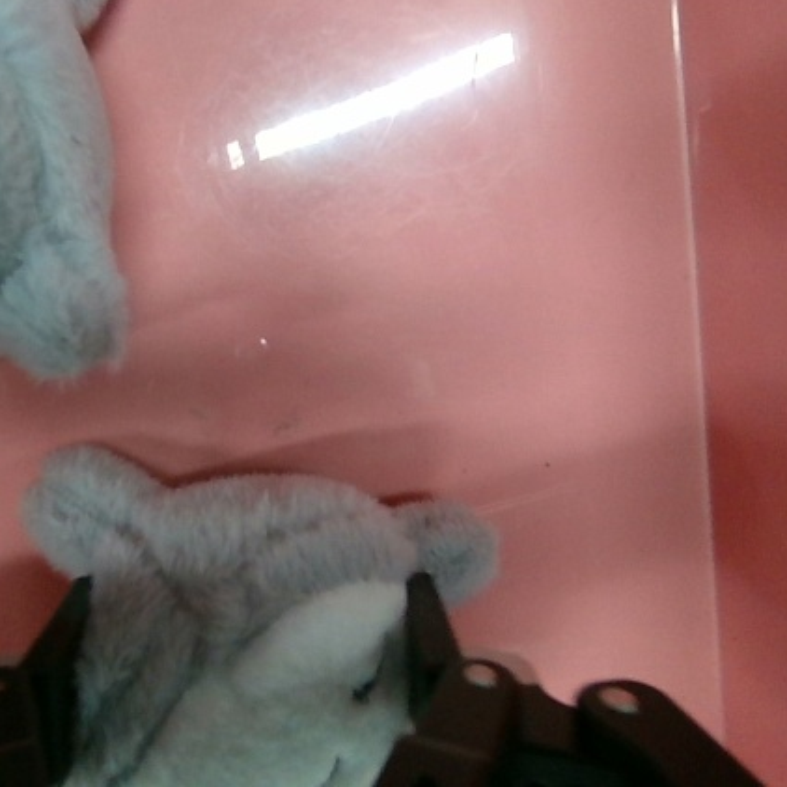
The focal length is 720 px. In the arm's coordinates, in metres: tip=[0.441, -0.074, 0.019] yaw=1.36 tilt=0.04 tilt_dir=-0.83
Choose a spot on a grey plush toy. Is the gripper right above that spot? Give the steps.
Grey plush toy: at (260, 610)
Where the gripper would land: (253, 605)
Error right in the picture ≈ 0.004 m
Error up in the picture ≈ 0.012 m
Picture right, in the arm's axes = (cos(yaw), sin(yaw)) = (cos(1.36), sin(1.36)) = (0.209, 0.978)
Picture up, in the arm's axes = (-sin(yaw), cos(yaw)) = (-0.978, 0.209)
Move = error right * picture right + error up * picture up = 0.004 * (0.209, 0.978) + 0.012 * (-0.978, 0.209) = (-0.011, 0.006) m
New position = tip + move = (0.441, -0.074) + (-0.011, 0.006) = (0.430, -0.068) m
Length of the move = sqrt((-0.011)^2 + 0.006^2) = 0.013 m
Lined up (within 0.02 m)? 0.013 < 0.02, so yes
